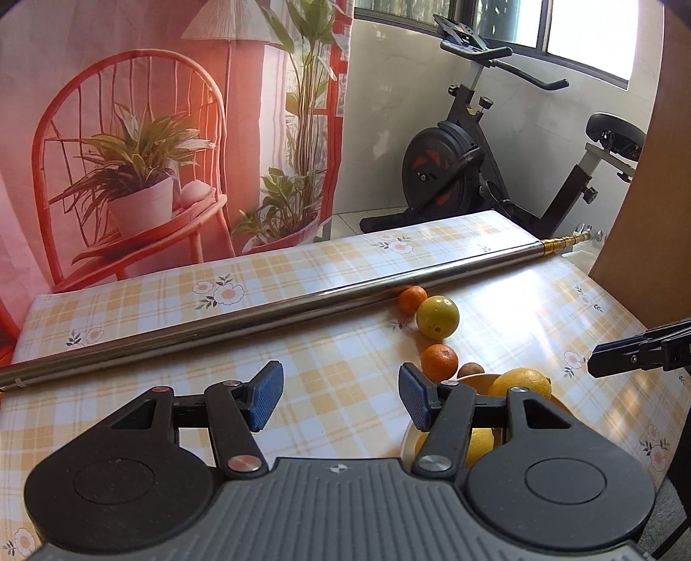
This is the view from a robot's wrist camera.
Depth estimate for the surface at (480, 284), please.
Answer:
~17.0 inches
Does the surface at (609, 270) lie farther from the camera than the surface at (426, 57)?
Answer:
no
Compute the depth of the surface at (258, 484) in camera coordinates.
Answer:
~2.0 inches
